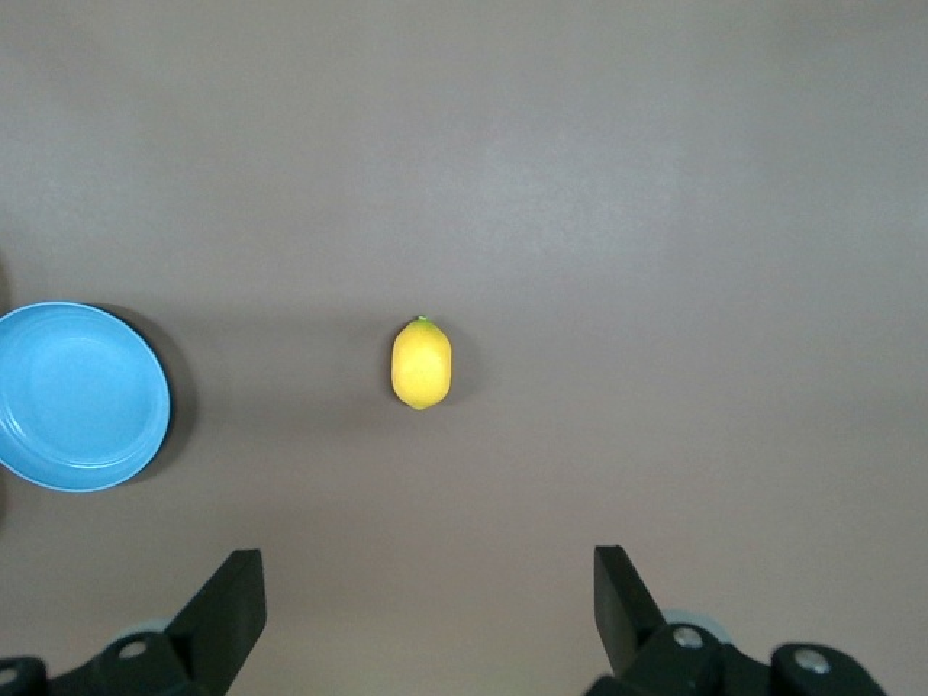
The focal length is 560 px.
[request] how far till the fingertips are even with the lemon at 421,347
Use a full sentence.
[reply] Depth-wise, along the approach, the lemon at 421,347 lies in front of the fingers by 14.7 inches.
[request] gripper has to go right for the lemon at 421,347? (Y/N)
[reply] N.
